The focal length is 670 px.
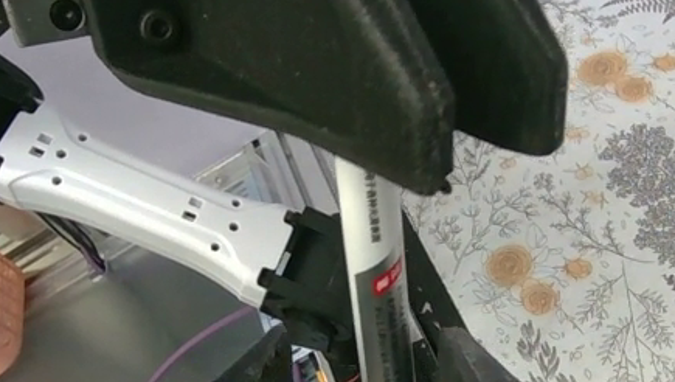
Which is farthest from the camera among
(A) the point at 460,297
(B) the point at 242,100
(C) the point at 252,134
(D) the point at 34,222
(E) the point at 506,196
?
(D) the point at 34,222

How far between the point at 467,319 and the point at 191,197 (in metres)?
0.241

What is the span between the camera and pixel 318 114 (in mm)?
96

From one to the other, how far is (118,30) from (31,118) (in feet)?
1.202

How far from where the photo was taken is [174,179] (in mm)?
461

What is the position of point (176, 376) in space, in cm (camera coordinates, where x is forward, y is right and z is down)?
(62.4, -15.1, 17.5)

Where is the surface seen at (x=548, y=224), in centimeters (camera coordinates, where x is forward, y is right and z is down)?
(55.5, 17.7, 2.8)

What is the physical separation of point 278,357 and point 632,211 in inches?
18.75

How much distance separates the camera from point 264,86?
0.107m

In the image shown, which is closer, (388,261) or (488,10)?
(488,10)

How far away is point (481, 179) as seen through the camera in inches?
24.08

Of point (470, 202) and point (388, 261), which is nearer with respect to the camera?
point (388, 261)

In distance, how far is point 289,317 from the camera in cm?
45.5

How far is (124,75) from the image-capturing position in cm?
12.6

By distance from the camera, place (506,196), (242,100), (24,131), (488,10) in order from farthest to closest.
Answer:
(506,196)
(24,131)
(242,100)
(488,10)

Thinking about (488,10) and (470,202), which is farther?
(470,202)

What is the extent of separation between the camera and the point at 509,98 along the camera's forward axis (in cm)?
8.5

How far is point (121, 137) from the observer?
0.722m

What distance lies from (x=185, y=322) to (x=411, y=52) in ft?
2.033

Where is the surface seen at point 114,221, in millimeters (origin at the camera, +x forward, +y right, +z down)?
(453, -148, 21)

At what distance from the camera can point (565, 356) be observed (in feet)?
1.584

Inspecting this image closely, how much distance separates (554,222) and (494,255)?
57mm

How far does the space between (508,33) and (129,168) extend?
0.406 m
